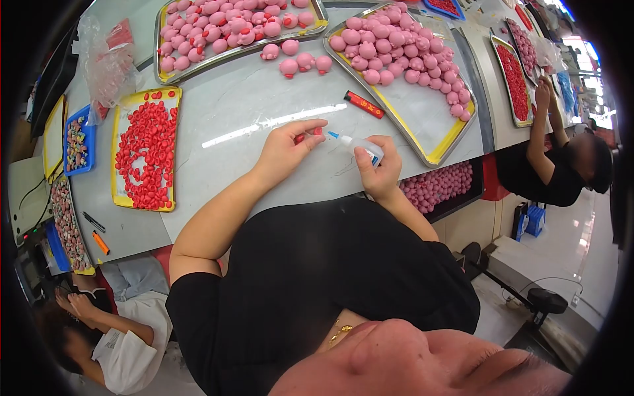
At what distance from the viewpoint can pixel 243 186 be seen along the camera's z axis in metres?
0.290

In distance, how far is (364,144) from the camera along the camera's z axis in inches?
10.98

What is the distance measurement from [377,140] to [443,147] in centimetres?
22.1

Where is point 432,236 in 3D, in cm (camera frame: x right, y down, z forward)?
(24.4, 8.1, 37.6)

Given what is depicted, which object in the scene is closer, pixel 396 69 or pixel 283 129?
pixel 283 129

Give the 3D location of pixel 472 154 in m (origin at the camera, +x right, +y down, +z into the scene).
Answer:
(0.406, -0.116, 0.408)

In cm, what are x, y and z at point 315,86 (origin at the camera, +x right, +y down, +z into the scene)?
(-0.5, -20.1, 32.6)

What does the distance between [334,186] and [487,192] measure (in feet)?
3.770

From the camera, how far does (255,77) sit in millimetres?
306

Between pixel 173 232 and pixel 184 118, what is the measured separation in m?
0.234

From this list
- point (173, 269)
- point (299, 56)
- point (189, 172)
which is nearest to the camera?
point (173, 269)

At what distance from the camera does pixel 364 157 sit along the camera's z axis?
0.275 meters

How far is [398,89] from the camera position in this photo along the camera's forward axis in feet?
1.121

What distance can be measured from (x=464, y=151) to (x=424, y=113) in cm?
16.4

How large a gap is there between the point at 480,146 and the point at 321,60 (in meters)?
0.463

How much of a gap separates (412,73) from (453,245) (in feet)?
5.936

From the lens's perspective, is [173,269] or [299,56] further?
[299,56]

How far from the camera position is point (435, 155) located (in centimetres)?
37.9

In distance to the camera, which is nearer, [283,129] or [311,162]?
[283,129]

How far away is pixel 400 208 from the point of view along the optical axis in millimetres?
337

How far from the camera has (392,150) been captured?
0.267 metres

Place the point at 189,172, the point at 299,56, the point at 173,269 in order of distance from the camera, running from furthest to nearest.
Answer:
the point at 189,172, the point at 299,56, the point at 173,269

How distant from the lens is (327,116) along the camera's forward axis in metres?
0.343
